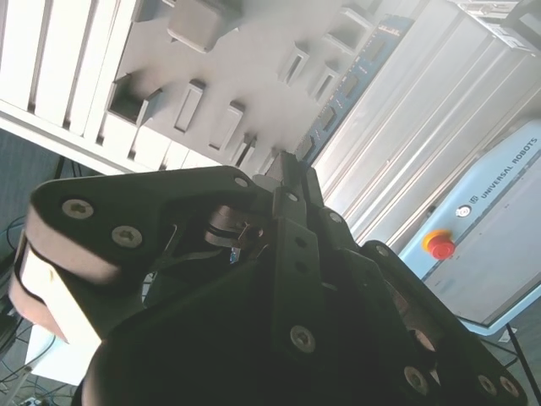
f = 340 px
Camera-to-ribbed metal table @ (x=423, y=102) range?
0.364 metres

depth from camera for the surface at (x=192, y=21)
0.201 metres

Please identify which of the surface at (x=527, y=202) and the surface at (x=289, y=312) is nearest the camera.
The surface at (x=289, y=312)

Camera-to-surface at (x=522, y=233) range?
0.419 metres

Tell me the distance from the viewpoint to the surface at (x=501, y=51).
0.335 metres

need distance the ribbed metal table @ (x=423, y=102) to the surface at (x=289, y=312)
0.359 metres

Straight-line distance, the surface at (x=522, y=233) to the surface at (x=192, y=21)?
0.453 metres

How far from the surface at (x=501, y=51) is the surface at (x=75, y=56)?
0.438 metres

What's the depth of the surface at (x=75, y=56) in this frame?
0.347 metres

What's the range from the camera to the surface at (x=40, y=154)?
1.318 metres

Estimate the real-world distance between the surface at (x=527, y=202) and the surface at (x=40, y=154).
1.538 metres

